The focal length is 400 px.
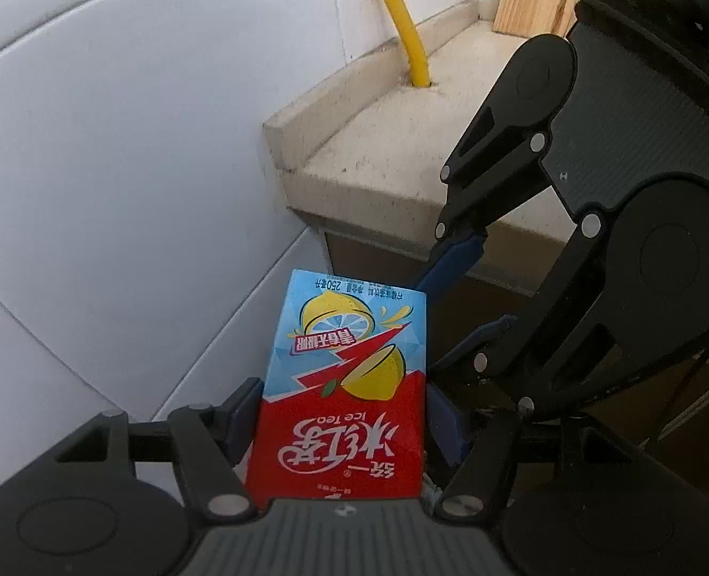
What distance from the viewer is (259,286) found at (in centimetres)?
27.8

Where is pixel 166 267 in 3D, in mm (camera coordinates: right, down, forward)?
(-100, -11, 195)

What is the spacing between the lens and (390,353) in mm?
123

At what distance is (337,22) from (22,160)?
0.768 feet

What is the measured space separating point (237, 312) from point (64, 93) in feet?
0.60

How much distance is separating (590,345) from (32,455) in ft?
0.77

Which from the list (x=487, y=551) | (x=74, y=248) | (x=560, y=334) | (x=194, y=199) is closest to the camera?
(x=487, y=551)

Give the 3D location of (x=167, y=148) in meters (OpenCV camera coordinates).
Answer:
(-0.090, -0.068, 0.170)

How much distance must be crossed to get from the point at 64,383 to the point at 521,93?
225 millimetres

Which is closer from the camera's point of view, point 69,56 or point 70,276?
point 69,56

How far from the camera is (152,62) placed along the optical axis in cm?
14.1

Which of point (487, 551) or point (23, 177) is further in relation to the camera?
point (23, 177)

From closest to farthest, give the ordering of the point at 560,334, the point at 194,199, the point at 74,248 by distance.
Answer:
the point at 560,334, the point at 74,248, the point at 194,199

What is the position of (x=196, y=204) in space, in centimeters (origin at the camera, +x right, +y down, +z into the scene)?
(-8.5, -4.5, 20.0)

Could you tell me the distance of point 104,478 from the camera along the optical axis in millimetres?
58

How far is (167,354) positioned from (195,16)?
18.6cm

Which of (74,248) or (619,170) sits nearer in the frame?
(619,170)

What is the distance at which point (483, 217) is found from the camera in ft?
0.44

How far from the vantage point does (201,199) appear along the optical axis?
203 mm

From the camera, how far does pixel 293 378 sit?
0.12 metres

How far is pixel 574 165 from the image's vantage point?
0.09 meters

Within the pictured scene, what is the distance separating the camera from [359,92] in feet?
0.91

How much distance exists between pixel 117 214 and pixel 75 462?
0.425 feet
